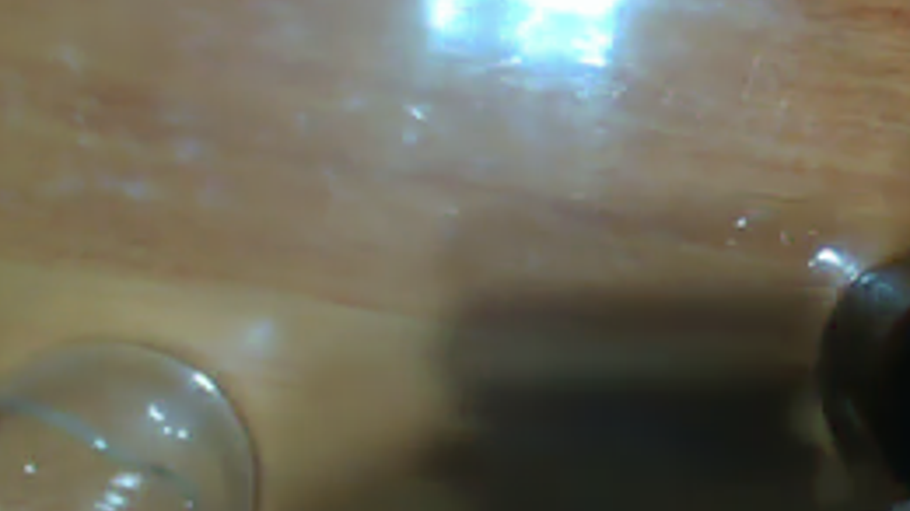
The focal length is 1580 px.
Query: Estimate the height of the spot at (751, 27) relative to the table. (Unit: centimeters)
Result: Its height is 0.0 centimetres.
